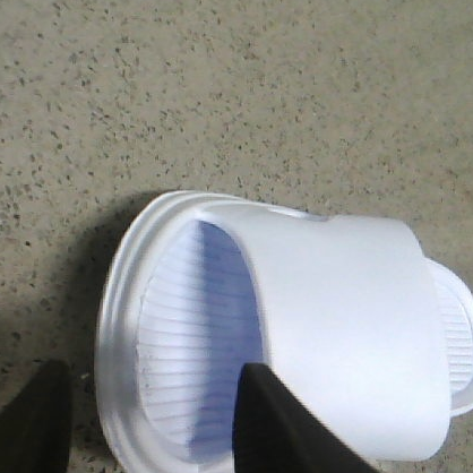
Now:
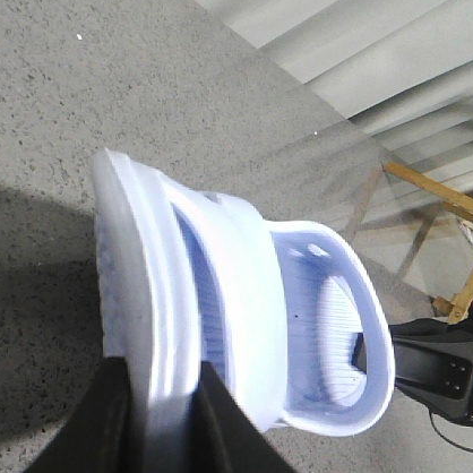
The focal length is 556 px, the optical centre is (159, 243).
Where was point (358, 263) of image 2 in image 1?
out of view
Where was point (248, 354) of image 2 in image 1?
out of view
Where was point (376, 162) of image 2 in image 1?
out of view
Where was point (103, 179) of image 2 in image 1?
moved
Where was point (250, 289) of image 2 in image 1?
out of view
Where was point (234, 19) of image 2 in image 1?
out of view
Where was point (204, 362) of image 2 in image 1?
moved
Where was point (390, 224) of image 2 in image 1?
out of view
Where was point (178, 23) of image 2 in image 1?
out of view
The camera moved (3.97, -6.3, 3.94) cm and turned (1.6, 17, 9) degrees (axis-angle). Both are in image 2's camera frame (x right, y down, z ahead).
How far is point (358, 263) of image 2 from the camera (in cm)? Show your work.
Same point in image 1: out of view, so can't triangulate
Estimated depth ≈ 26.8 cm
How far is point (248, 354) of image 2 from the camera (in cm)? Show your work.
Same point in image 1: out of view, so can't triangulate
Estimated depth ≈ 17.4 cm
